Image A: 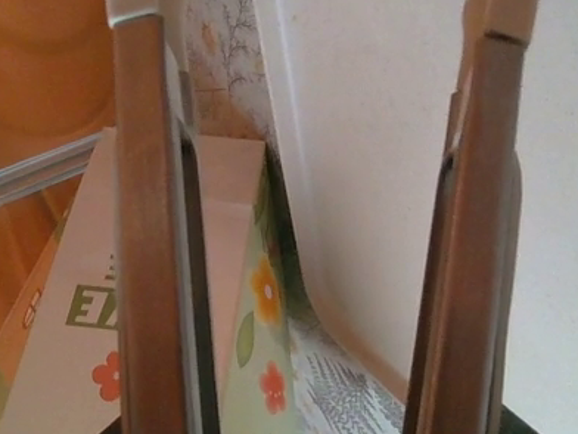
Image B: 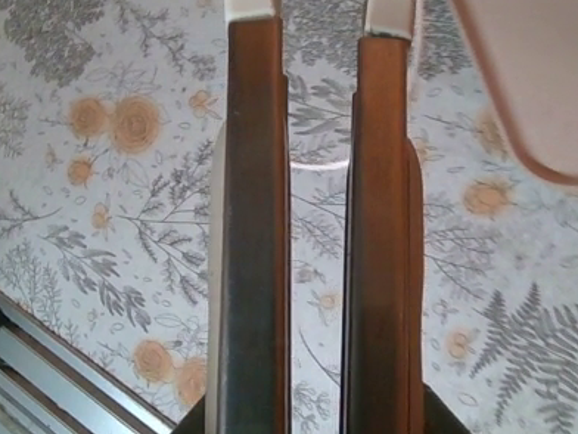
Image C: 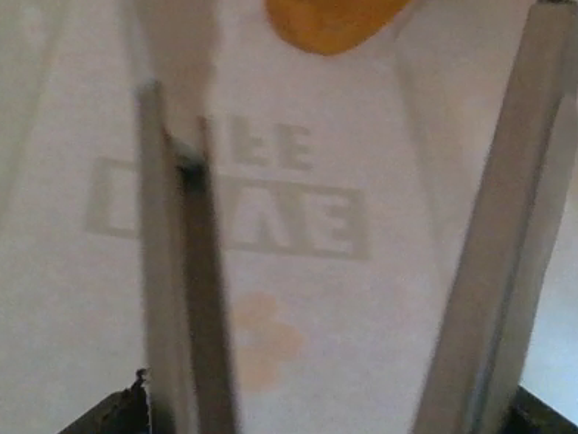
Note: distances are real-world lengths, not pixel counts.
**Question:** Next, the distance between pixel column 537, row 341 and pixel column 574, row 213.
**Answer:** It comes to 5 centimeters.

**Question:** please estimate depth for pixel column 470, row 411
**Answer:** Looks like 8 centimeters.

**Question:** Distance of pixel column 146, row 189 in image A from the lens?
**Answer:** Approximately 8 centimeters.

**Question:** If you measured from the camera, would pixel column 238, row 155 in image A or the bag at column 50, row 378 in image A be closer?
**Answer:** That's the bag at column 50, row 378 in image A.

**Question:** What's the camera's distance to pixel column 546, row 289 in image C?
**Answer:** Roughly 19 centimeters from the viewpoint.

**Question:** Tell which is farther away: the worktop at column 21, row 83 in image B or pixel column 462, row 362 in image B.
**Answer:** I'd go with the worktop at column 21, row 83 in image B.

